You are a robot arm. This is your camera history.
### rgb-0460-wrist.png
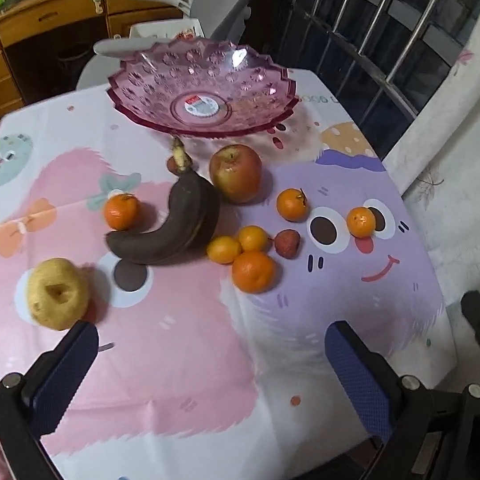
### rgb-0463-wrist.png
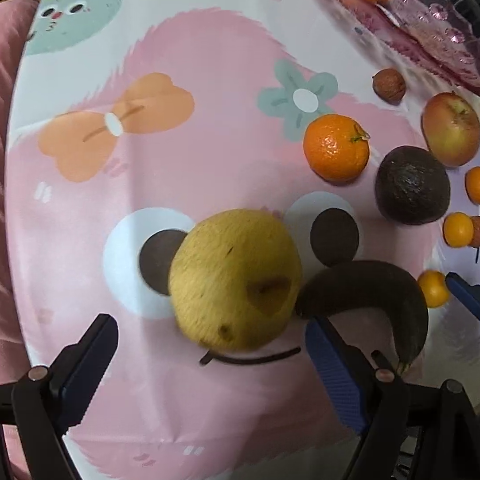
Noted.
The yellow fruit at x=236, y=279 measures 63 mm across.
